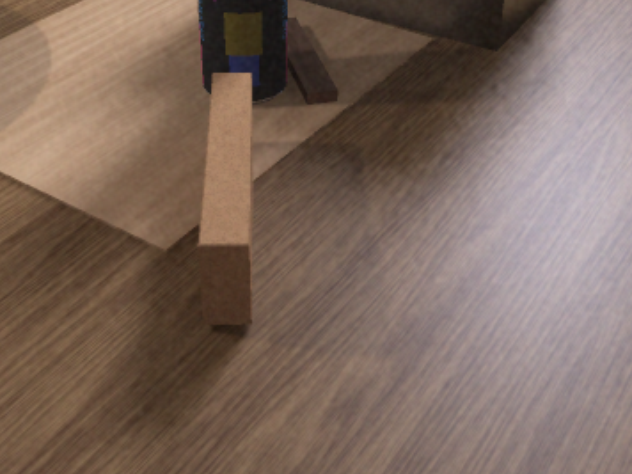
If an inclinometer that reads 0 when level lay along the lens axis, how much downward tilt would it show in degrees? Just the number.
38
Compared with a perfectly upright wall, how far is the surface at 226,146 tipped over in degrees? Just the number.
90
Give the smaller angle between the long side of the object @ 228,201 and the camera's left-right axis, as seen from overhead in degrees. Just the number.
87
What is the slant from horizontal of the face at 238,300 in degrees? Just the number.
90
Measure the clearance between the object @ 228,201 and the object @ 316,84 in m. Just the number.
0.053
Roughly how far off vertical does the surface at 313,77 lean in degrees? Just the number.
90
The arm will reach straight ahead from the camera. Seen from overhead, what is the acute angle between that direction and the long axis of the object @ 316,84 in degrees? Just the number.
16
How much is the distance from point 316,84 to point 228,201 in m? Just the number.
0.183
